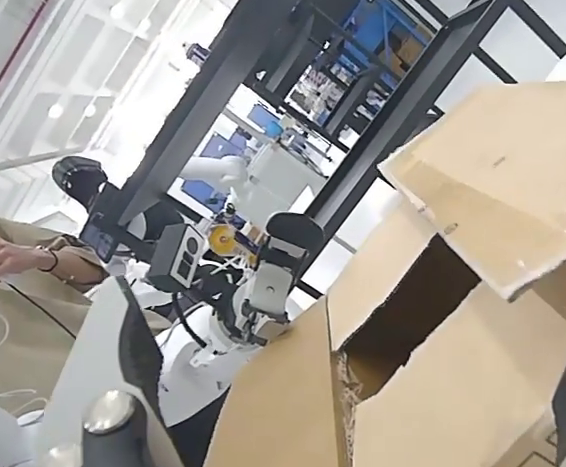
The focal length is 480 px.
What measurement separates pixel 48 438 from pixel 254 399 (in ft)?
1.035

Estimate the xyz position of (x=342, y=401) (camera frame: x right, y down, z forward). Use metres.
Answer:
(0.034, 0.109, 0.303)

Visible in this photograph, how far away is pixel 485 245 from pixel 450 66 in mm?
759

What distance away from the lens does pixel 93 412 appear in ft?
0.283

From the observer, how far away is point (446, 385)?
21.6cm

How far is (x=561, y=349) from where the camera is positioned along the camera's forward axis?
0.547ft

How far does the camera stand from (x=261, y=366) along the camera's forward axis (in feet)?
1.426

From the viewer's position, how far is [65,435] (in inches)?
3.56

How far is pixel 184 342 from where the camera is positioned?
60.8cm

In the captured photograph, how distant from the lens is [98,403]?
3.45 inches

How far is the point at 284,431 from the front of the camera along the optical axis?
31.7 cm

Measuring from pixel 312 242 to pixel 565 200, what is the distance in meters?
0.351

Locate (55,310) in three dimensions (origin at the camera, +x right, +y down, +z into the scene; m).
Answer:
(-0.463, 0.169, 1.097)

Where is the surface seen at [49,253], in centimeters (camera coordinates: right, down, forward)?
(-48.4, 5.4, 112.0)

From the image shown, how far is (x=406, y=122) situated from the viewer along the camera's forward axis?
2.910 feet

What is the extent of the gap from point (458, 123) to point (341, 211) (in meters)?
0.566

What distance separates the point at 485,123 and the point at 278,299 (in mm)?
288
